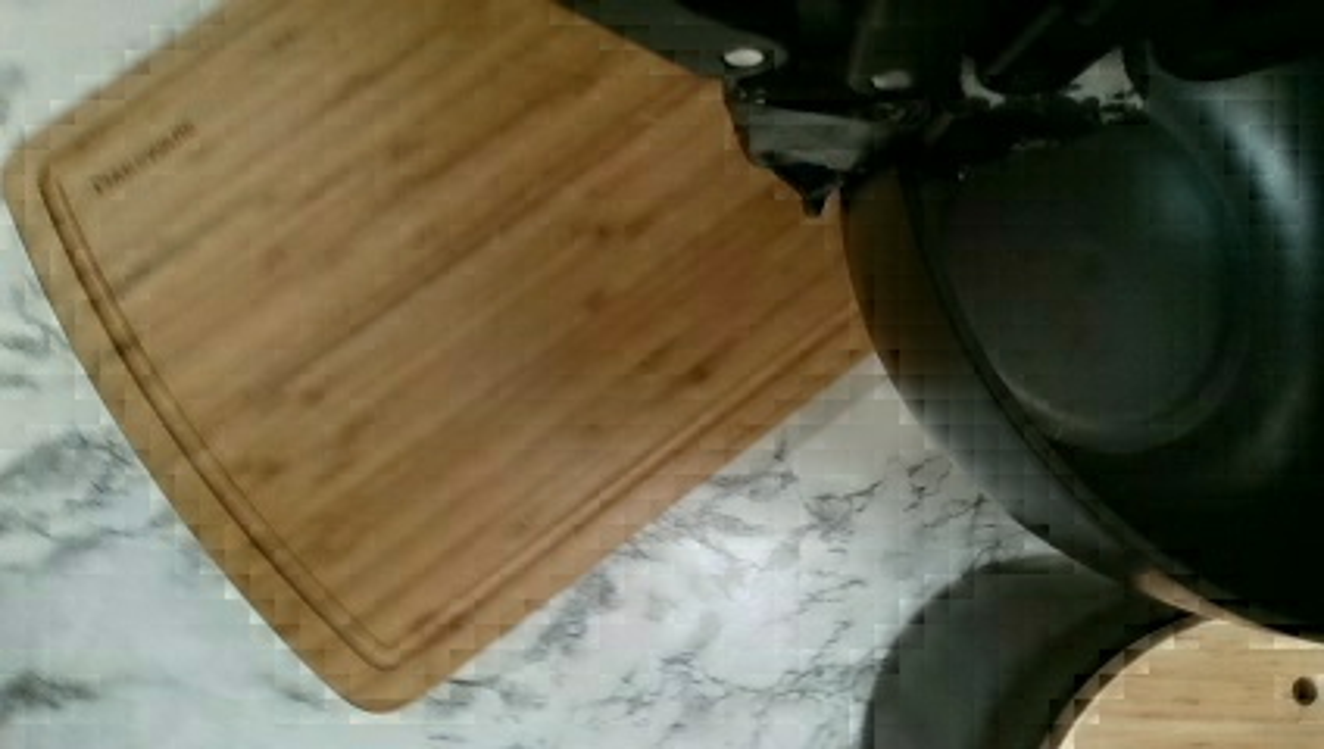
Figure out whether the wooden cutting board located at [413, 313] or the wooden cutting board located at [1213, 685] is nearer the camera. The wooden cutting board located at [1213, 685]
